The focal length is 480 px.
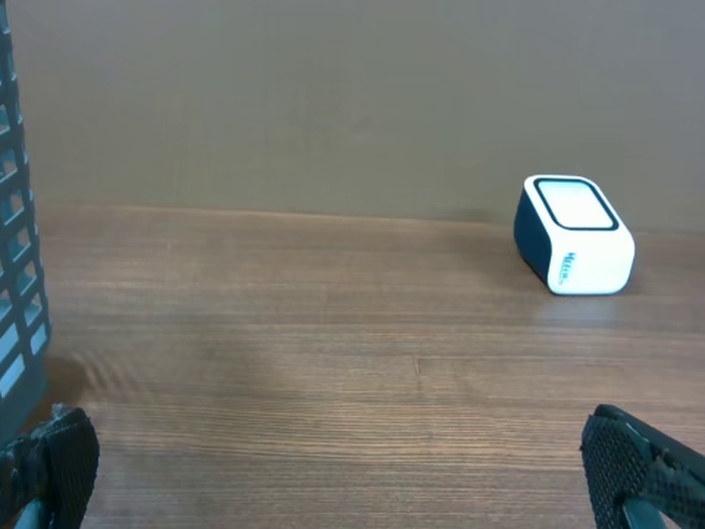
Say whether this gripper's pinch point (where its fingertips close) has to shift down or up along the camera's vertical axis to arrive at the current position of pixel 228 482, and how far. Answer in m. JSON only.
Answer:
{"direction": "down", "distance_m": 0.094}

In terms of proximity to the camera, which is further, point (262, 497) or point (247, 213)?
point (247, 213)

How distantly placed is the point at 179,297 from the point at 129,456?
0.583 ft

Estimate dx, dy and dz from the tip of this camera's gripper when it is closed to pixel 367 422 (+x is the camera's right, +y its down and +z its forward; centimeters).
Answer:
(1.3, 7.4, 22.9)

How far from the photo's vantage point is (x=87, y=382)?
0.339 metres

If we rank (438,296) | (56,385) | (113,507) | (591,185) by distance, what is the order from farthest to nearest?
(591,185) > (438,296) > (56,385) > (113,507)

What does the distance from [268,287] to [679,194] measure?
55.0 centimetres

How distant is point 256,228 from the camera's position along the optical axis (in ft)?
1.894

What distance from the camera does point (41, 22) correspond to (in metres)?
0.510

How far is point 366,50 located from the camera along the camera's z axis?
53.3cm

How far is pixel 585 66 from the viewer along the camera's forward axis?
0.546 meters

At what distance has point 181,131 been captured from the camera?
1.879 feet

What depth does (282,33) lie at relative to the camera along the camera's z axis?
521 millimetres

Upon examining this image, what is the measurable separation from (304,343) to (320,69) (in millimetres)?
322

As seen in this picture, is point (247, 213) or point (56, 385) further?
point (247, 213)

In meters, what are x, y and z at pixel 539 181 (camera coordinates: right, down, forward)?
(0.204, -0.091, 0.523)

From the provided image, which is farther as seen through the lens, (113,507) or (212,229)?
(212,229)

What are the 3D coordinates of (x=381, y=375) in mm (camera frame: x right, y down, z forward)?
(22, 85, 366)

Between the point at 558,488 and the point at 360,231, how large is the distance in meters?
0.368

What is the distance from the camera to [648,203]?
634 mm

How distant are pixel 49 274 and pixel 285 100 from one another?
1.032 ft

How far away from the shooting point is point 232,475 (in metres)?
0.282

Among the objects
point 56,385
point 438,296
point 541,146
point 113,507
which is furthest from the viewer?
point 541,146

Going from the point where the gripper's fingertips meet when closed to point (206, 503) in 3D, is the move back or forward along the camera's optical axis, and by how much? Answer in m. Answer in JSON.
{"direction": "forward", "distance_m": 0.170}

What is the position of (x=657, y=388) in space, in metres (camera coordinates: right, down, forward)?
(0.238, 0.097, 0.373)

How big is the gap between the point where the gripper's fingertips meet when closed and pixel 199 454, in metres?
0.234

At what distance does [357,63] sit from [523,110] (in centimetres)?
20.5
